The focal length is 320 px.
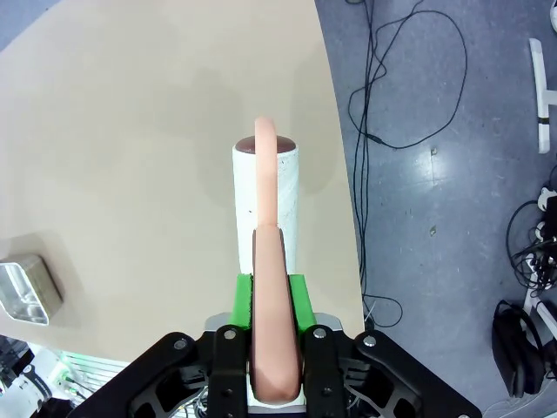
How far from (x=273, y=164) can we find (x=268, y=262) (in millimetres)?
55

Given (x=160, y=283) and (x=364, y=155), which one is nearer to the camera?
(x=160, y=283)

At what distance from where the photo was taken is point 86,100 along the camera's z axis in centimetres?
33.3

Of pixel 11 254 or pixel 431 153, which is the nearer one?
pixel 11 254

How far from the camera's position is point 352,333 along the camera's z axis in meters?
0.40

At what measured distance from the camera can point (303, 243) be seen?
0.36 meters

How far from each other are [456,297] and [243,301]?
163.7 cm

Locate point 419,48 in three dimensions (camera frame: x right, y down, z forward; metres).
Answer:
(0.565, -0.673, 1.063)

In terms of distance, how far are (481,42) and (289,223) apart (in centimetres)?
136.9

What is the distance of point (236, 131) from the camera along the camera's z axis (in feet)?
1.06

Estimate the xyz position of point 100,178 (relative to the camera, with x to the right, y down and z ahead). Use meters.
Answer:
(-0.237, -0.049, 0.368)

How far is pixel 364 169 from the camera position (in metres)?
1.28

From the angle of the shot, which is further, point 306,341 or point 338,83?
point 338,83

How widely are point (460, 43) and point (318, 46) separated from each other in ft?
3.79

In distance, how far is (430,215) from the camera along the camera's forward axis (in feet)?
4.26

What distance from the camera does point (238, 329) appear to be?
0.11 metres

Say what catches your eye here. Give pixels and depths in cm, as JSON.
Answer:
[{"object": "lint roller", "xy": [265, 186], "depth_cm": 16.8}]

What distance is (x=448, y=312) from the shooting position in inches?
57.28
